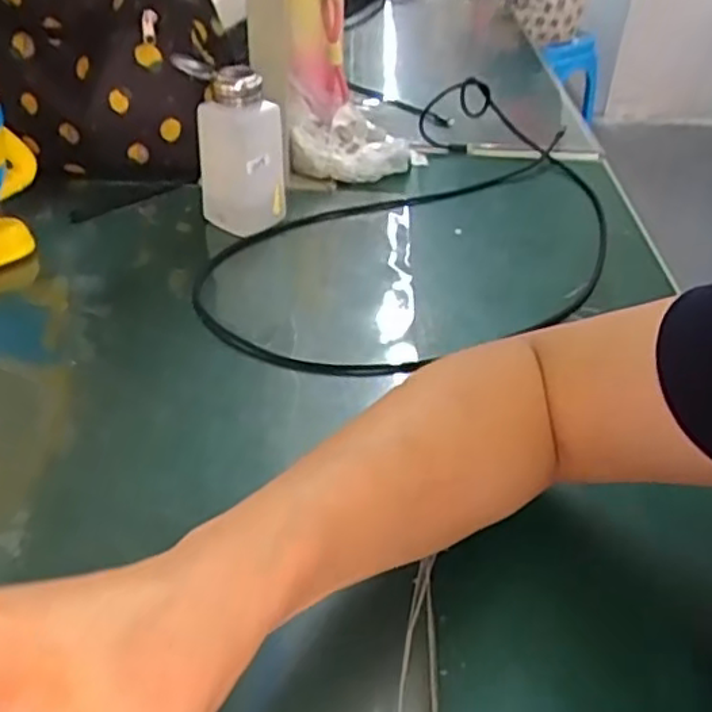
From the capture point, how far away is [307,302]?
54.9cm

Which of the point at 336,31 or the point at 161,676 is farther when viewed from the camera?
the point at 336,31

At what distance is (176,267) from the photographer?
0.703 meters

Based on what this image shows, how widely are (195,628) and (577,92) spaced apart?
8.545 ft

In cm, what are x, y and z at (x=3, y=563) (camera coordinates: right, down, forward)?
(-17.5, 10.3, 37.5)

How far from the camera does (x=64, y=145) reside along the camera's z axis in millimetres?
678

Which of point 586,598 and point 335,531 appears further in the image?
point 586,598

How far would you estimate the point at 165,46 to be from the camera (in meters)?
0.642

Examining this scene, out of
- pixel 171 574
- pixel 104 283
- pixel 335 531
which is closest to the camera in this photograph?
pixel 171 574

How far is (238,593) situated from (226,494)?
0.193 m

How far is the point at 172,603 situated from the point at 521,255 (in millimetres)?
475

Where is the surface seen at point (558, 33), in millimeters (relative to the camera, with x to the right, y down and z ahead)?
(640, -1021, 2387)

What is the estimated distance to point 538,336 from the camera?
36.9 centimetres

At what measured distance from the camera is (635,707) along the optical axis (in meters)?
0.322

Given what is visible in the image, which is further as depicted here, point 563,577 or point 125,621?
point 563,577

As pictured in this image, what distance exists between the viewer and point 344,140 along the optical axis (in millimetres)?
726

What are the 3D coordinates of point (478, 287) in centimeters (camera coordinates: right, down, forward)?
(9.5, -5.3, 58.4)

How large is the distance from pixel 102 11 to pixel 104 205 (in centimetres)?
16.2

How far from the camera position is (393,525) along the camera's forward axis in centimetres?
29.4

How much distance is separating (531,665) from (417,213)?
430mm

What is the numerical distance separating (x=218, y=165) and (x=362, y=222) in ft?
0.459

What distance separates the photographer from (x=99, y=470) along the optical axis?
0.413 m

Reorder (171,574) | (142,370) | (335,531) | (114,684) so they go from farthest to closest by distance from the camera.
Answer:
(142,370)
(335,531)
(171,574)
(114,684)
